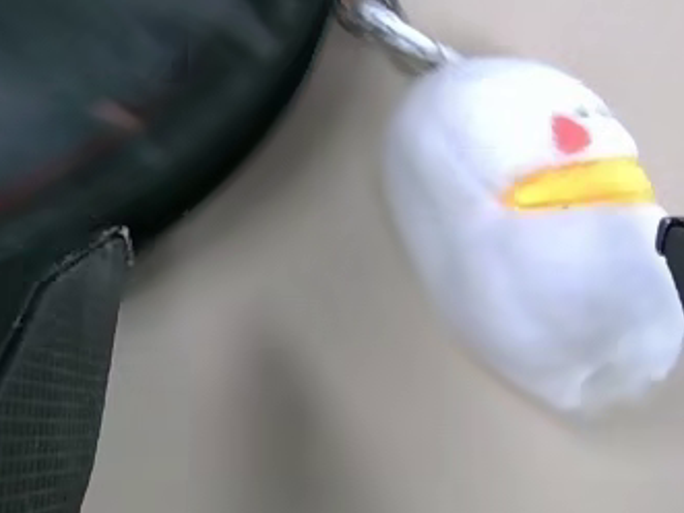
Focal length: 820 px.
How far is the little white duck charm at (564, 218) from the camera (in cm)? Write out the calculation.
Physical size ≈ 4.8 cm
Opposite edges: (427, 287), (647, 177)
Size in the image = sqrt((647 - 427)^2 + (287 - 177)^2) = 246 px
Depth = focal length * physical size / size in the image = 820 * 4.8 / 246 = 16.0 cm
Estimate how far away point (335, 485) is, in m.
0.149
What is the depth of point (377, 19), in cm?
18.6
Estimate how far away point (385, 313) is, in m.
0.167
